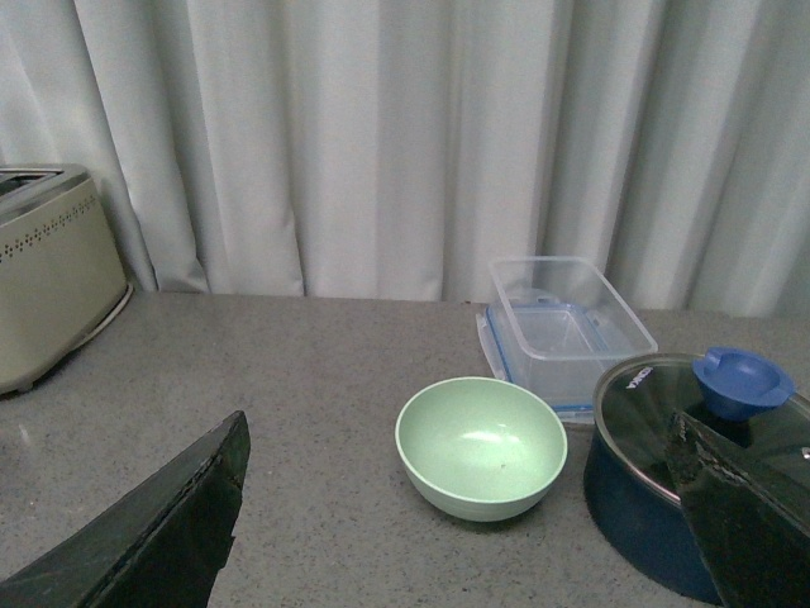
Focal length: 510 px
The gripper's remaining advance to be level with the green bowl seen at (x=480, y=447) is 247 millimetres.
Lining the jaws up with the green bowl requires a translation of 57 millimetres right and 256 millimetres down.
